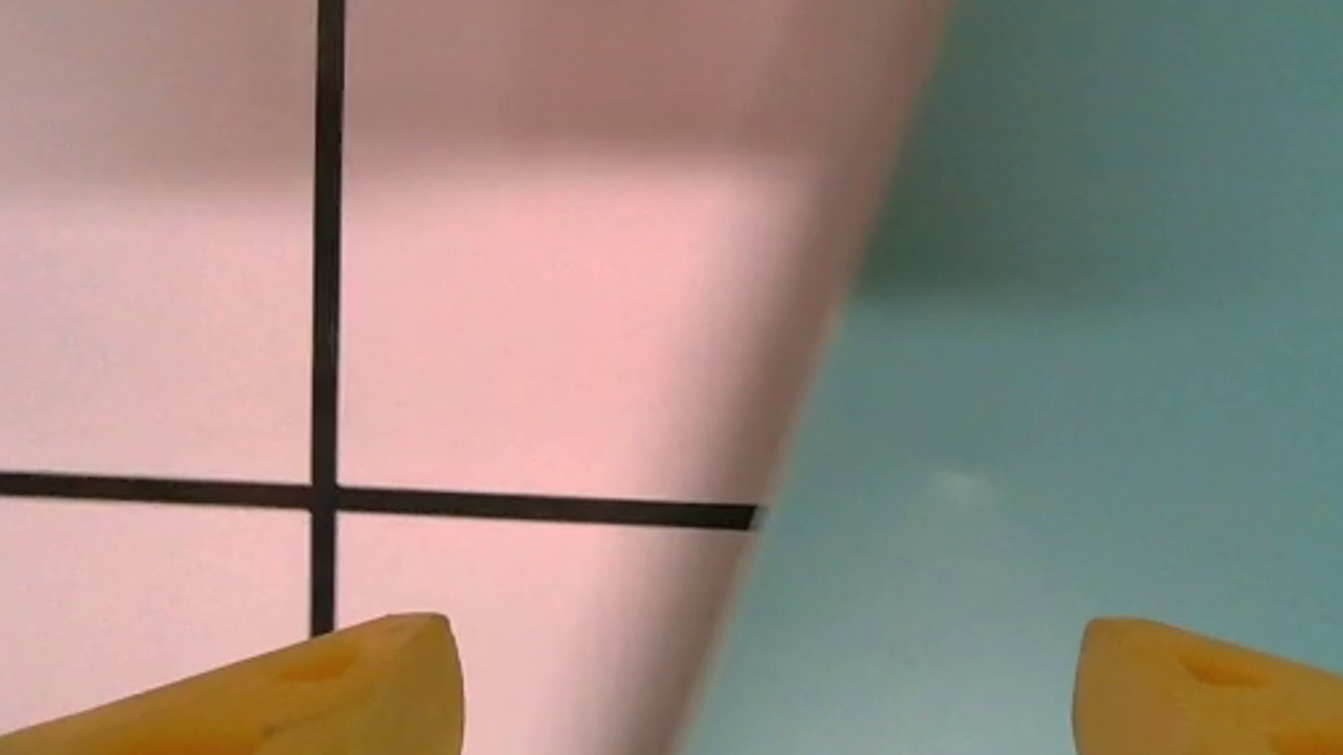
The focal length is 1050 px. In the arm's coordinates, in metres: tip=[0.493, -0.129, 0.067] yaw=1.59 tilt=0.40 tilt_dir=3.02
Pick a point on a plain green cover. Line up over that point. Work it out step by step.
Plain green cover: at (1219, 345)
Where the gripper would land: (739, 494)
Offset right in the picture ~ 0.070 m
Offset up in the picture ~ 0.022 m
Picture right, in the arm's axes = (cos(yaw), sin(yaw)) = (cos(1.59), sin(1.59)) = (-0.019, 1.000)
Picture up, in the arm's axes = (-sin(yaw), cos(yaw)) = (-1.000, -0.019)
Move = offset right * picture right + offset up * picture up = 0.070 * (-0.019, 1.000) + 0.022 * (-1.000, -0.019) = (-0.023, 0.070) m
Target = tip + move = (0.493, -0.129) + (-0.023, 0.070) = (0.470, -0.059) m
Distance to move = sqrt((-0.023)**2 + 0.070**2) = 0.074 m
Lined up before moving (within 0.02 m)? 0.074 >= 0.02, so no
